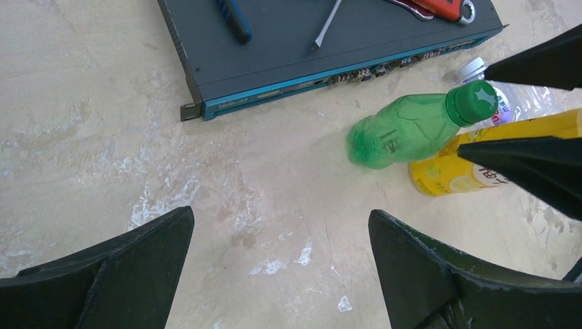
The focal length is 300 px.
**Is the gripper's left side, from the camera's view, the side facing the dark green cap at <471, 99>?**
no

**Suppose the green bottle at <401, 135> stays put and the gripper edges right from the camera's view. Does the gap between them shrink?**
yes

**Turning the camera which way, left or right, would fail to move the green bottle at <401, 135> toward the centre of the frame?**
left

